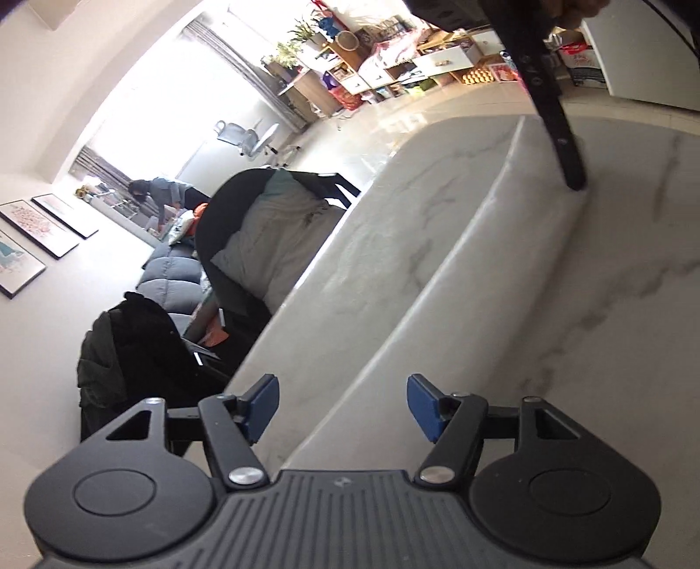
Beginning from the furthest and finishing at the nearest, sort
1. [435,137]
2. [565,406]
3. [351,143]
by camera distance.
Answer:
1. [351,143]
2. [435,137]
3. [565,406]

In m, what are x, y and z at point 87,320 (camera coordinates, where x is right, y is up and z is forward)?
(-1.391, -0.093, 1.376)

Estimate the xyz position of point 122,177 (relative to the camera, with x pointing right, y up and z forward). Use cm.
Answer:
(-296.5, 169.3, 340.9)

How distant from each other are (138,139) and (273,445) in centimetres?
471.4

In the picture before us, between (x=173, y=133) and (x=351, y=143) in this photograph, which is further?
(x=173, y=133)

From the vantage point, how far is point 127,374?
0.81 metres

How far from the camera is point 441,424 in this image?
102 millimetres

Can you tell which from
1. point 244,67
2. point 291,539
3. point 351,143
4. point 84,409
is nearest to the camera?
point 291,539

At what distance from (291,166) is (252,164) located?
0.71m

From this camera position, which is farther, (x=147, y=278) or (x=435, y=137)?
(x=147, y=278)

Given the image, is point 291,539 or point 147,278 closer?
point 291,539

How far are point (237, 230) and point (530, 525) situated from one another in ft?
3.43

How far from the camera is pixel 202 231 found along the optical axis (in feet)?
3.10

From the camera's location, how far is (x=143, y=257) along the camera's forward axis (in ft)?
9.61

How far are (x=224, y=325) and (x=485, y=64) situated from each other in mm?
2194

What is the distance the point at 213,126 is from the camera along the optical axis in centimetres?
372.6

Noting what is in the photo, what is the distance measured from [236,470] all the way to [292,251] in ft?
3.06

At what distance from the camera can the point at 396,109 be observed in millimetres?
2526

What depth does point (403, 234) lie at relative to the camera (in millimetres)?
312

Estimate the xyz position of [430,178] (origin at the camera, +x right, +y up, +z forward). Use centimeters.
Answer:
(9.6, 13.6, 32.5)

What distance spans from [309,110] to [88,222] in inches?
127.46

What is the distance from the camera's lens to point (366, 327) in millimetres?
286

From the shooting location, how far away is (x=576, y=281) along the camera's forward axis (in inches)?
6.54
